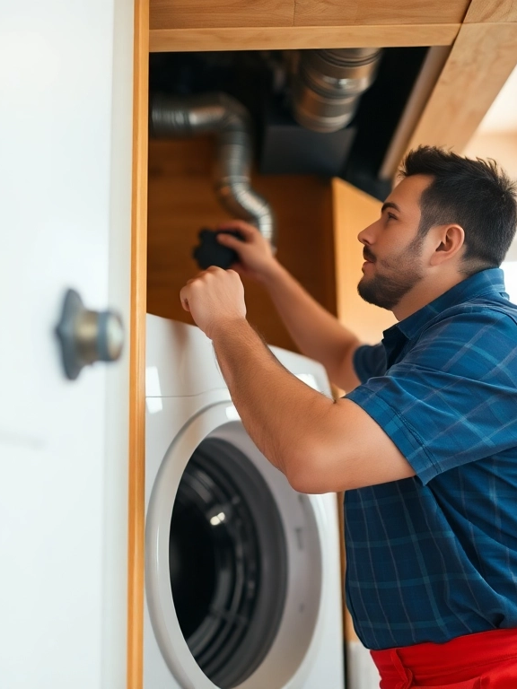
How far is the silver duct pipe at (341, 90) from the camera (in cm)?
197.5
